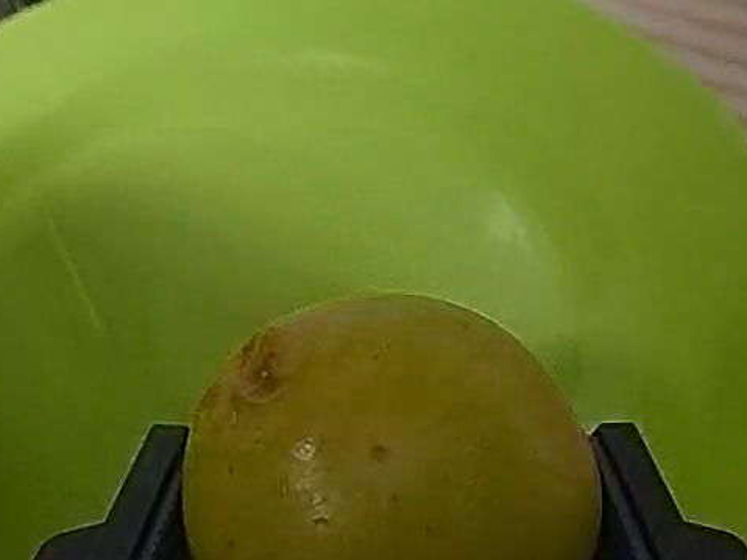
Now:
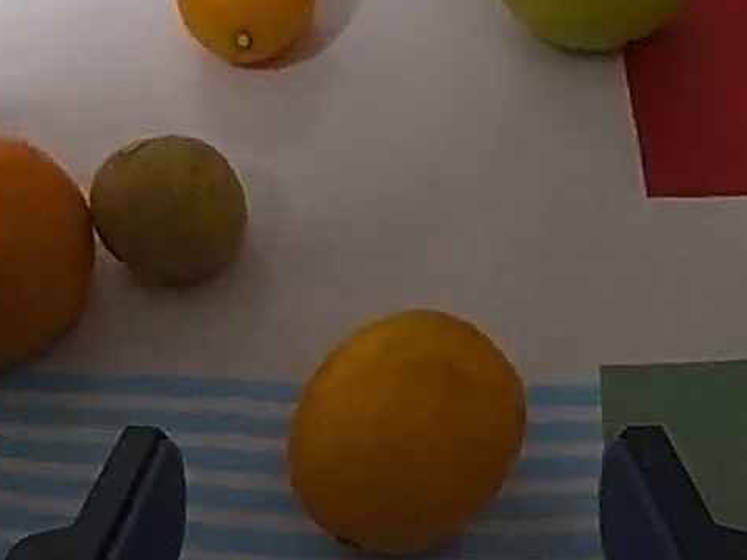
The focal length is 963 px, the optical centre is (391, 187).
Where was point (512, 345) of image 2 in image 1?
out of view
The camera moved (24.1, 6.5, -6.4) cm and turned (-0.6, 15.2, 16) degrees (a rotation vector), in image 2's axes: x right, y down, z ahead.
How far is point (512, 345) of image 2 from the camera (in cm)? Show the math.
In image 1: out of view, so can't triangulate
Depth ≈ 16.1 cm
